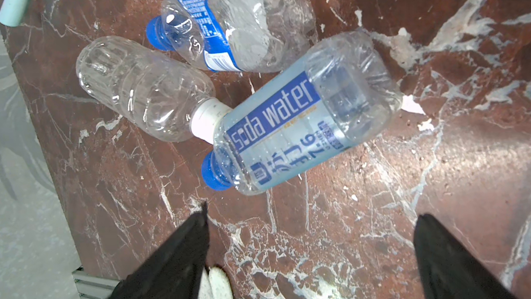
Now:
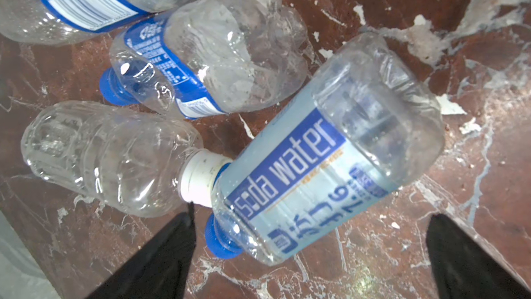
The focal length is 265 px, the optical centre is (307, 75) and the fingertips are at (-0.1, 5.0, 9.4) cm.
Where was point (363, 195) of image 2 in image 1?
[325, 144]
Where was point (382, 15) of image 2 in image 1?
[375, 22]
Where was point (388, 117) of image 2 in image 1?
[352, 88]
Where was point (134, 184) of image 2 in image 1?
[157, 109]
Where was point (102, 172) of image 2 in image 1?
[136, 94]
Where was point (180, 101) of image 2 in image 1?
[207, 52]
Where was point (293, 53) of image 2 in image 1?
[300, 35]
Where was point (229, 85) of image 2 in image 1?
[247, 46]
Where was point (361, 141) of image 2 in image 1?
[330, 101]
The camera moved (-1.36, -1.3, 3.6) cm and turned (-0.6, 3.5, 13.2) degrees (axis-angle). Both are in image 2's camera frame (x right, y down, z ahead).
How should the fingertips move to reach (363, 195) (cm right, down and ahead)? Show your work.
Match in image 1: (325, 144)
Lens distortion: small
Without the rotation = (325, 144) rotated by (0.6, -3.5, -13.2) degrees = (324, 137)
Shift in y = 137 - 195 = -58 px
Pixels from centre = 137 - 75 = 62 px
Depth = (focal length × move down - pixels from centre × move ahead) / shift = (265 × (-1.3) - 62 × 3.6) / (-58) = (-344.5 - 223.2) / (-58) = -567.7 / (-58) = 9.8 cm
Right of the camera ≈ 2.1 cm
Down from the camera ≈ 4.2 cm
From the fingertips = (right, down, depth) - fingertips = (2.1, 4.2, 9.8) - (-0.1, 5.0, 9.4) = (2.2, -0.8, 0.4) cm
Between the fingers? maybe
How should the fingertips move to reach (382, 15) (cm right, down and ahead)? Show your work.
Match in image 1: (375, 22)
Lens distortion: small
Without the rotation = (375, 22) rotated by (0.6, -3.5, -13.2) degrees = (344, 8)
Shift in x = 344 - 382 = -38 px
Pixels from centre = 344 - 307 = 37 px
Depth = (focal length × move right - pixels from centre × move ahead) / shift = (265 × (-1.36) - 37 × 3.6) / (-38) = (-360.4 - 133.2) / (-38) = -493.6 / (-38) = 13.0 cm
Right of the camera ≈ 3.7 cm
Down from the camera ≈ -2.7 cm
From the fingertips = (right, down, depth) - fingertips = (3.7, -2.7, 13.0) - (-0.1, 5.0, 9.4) = (3.8, -7.7, 3.6) cm
Between the fingers? no
